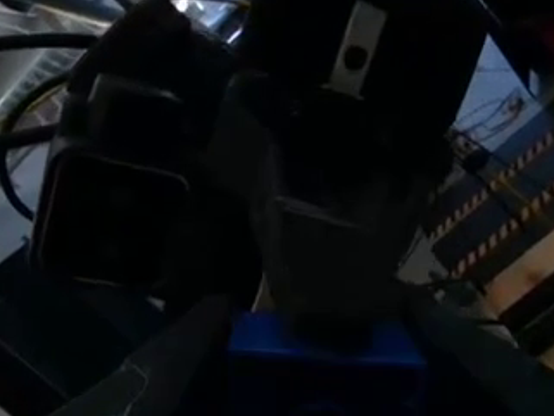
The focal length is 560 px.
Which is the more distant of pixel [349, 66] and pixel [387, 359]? pixel [349, 66]
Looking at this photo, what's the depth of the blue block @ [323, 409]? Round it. around 3 in
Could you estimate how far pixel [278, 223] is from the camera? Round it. around 4 in
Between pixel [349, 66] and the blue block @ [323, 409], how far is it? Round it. around 4 in
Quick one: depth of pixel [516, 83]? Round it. around 140 in
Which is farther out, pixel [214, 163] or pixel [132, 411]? pixel [214, 163]
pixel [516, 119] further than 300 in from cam no
